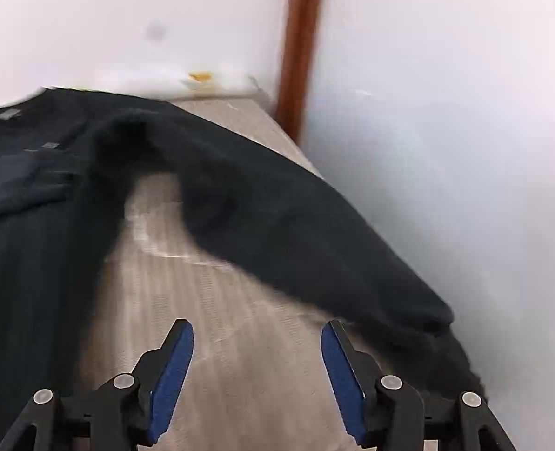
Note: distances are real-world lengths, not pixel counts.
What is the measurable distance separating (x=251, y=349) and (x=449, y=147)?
32.4cm

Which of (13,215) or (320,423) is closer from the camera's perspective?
(320,423)

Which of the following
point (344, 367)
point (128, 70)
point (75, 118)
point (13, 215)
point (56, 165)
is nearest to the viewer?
point (344, 367)

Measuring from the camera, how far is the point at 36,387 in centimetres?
9.8

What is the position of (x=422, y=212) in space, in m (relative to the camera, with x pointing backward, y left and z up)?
(-0.369, -0.205, 0.021)

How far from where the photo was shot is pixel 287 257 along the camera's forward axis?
8.60 inches

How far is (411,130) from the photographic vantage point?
0.357m

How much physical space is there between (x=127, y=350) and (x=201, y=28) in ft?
1.849

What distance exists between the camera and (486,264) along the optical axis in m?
0.280

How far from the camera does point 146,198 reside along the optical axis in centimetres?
27.1

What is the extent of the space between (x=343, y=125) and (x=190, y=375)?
0.469 m

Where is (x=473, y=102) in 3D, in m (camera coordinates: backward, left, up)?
(-0.256, -0.230, 0.148)

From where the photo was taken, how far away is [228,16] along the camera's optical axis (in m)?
0.457

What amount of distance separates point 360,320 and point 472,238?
22.2cm

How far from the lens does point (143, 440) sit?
0.177 ft

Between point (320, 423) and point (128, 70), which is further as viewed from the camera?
point (128, 70)

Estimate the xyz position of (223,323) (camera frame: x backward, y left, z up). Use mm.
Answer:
(-187, 37, -67)

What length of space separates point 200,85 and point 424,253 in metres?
0.488

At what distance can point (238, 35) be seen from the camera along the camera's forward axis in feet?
1.617

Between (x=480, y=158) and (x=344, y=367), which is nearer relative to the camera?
(x=344, y=367)

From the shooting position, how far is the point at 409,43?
0.309 meters

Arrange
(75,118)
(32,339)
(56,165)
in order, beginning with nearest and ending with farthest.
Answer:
(32,339), (56,165), (75,118)

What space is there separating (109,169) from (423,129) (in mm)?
380
